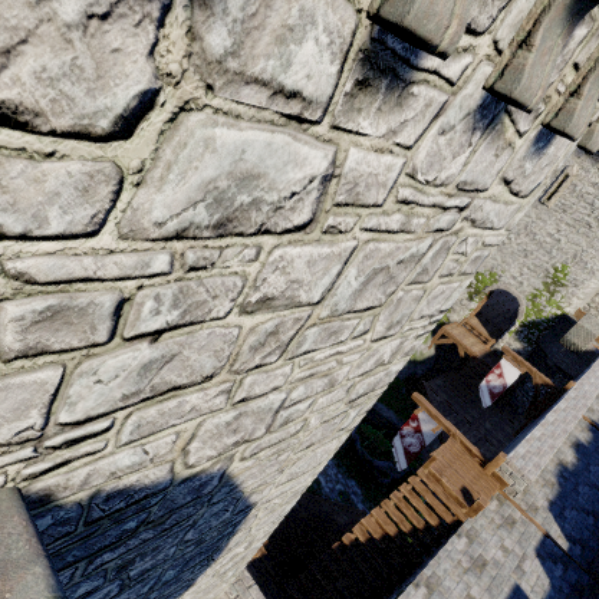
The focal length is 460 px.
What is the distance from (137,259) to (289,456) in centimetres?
334

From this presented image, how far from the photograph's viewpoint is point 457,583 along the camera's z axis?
1139 cm

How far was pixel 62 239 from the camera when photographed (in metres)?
1.25

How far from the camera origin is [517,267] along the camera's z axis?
33511mm

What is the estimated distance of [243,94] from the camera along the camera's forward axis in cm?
136

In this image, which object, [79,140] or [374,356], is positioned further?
[374,356]

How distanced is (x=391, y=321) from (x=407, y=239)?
0.99m

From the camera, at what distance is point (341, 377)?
12.4 ft

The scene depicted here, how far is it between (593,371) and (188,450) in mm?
27812

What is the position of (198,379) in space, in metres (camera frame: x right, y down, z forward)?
(-0.51, 0.41, 2.27)

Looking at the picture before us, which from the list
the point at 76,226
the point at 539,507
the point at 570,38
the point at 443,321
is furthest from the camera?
the point at 443,321

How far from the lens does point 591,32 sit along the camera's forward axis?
2.64 m

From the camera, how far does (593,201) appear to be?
30.5 meters

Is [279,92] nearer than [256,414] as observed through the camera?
Yes

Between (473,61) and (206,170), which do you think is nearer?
(206,170)

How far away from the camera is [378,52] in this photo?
5.37 feet

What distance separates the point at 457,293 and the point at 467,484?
1208cm

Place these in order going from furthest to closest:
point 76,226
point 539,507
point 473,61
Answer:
point 539,507
point 473,61
point 76,226

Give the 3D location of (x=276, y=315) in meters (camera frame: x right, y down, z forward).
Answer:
(-0.13, 0.09, 2.37)

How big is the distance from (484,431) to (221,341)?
30.7 m

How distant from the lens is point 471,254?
12.8 ft

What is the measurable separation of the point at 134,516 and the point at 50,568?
49.9 inches

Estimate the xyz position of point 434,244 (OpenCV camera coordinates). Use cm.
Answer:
(89, -36, 319)
